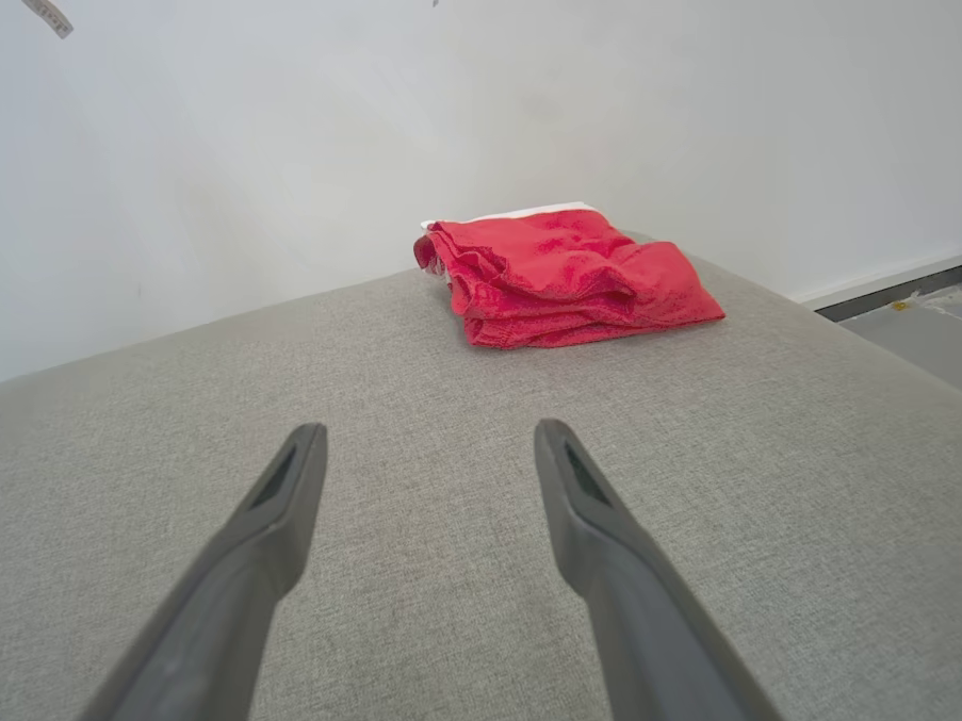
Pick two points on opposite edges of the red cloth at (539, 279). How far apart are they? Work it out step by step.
Real span ~ 14.2 cm
Edge pixels: (451, 288), (691, 266)
Span in the image = sqrt((691 - 451)**2 + (288 - 266)**2) = 241 px
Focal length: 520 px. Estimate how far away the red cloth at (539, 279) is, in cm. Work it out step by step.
Depth = focal length * real span / span in the image = 520 * 14.2 / 241 = 30.6 cm
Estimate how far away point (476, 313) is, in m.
0.291
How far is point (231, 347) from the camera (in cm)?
37.5
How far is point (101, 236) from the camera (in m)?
0.525
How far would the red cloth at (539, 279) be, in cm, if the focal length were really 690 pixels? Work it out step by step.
Depth = focal length * real span / span in the image = 690 * 14.2 / 241 = 40.7 cm
